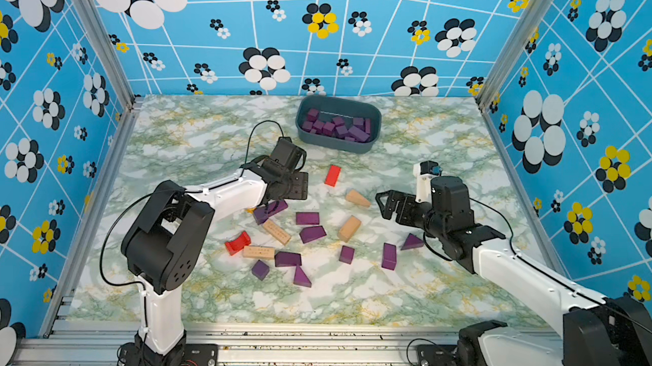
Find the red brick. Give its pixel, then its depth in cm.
(333, 173), 104.4 cm
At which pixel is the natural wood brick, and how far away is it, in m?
(351, 226), 0.929 m
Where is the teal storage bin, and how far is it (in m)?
(341, 125), 1.123 m
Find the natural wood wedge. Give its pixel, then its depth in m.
(353, 196), 0.977 m
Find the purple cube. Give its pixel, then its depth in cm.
(347, 253), 88.0 cm
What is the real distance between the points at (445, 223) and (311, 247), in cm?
35.0
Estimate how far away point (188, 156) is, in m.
1.096
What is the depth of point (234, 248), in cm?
89.3
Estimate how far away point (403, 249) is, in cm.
90.2
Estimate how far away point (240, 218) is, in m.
0.964
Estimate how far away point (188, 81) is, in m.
1.223
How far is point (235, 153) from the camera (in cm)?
109.9
